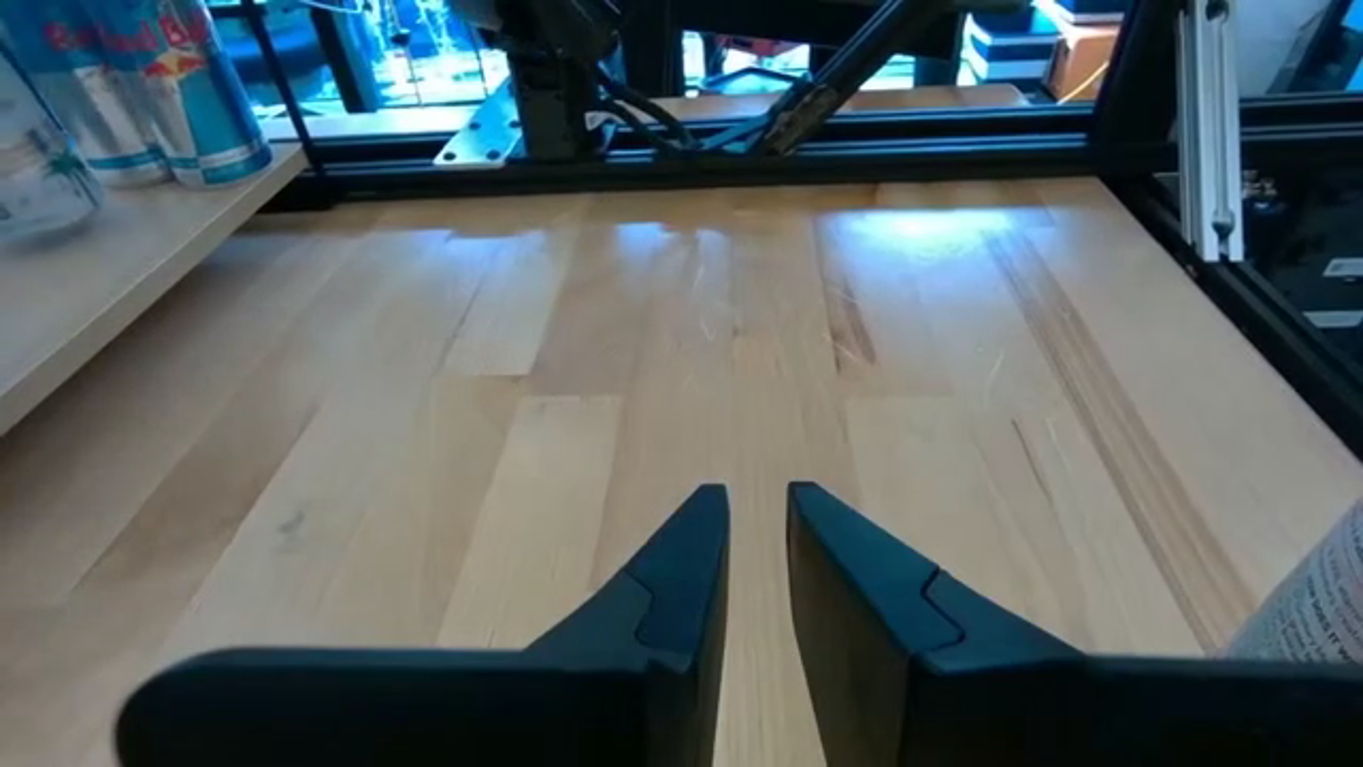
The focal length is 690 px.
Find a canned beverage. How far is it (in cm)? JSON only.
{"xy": [50, 188], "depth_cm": 34.7}
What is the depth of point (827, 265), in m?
0.374
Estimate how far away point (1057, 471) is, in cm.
25.6
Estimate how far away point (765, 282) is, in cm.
36.5
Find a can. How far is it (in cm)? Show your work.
Location: (158, 33)
Endpoints: (134, 105), (228, 60)
Span in pixels = sqrt((228 - 134)^2 + (105 - 60)^2) = 104 px
Actual span: about 5.6 cm
Distance from the camera = focal length * actual span / span in pixels = 690 * 5.6 / 104 = 37.2 cm
